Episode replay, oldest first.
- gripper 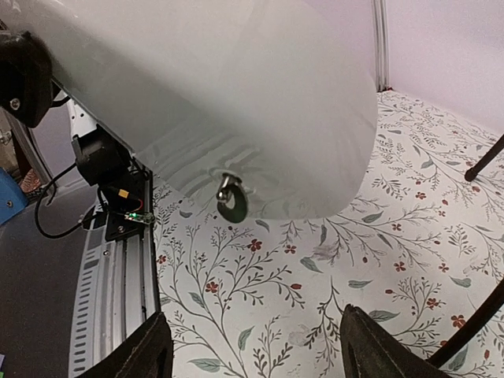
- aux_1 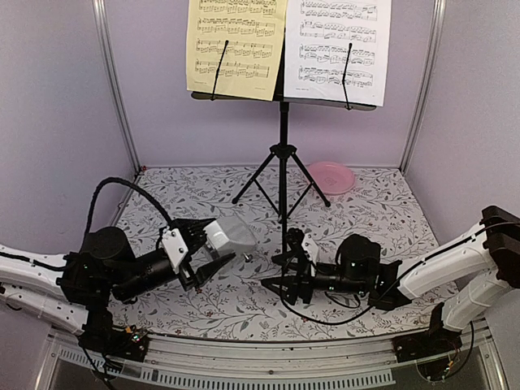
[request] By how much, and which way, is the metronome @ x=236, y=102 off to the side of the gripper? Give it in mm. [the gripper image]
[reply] Should be 6 mm left.
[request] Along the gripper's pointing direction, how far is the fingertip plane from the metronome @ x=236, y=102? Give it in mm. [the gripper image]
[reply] Approx. 16 mm.
